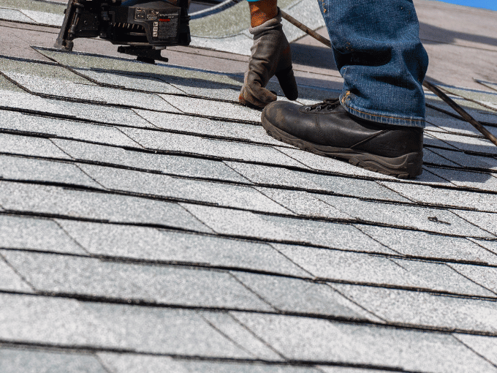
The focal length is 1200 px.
1. Work out which of the nail gun magazine drum and the boot sole at 354,156 is closer to the camera.
The boot sole
2. the depth at the black leather work boot at 346,137? Answer in m.
Roughly 2.00 m
3. Checking: how far is point 9,344 from my camera right now? Answer in m.
Roughly 1.27 m
4. Compute the depth of the denim jean cuff at 381,115 in camera coordinates. Answer in m.
Roughly 1.98 m
